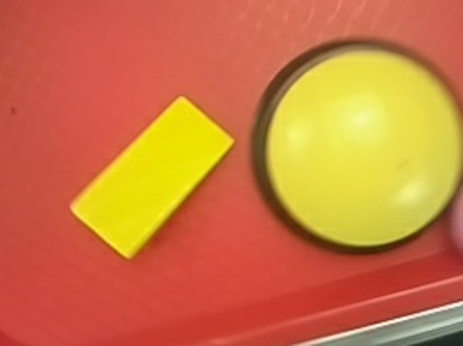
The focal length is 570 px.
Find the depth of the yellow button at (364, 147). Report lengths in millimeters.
204 millimeters
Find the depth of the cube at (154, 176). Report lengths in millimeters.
226 millimeters
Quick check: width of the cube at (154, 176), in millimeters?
31 millimeters
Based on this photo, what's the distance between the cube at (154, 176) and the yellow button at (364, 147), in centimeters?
8.4 centimeters
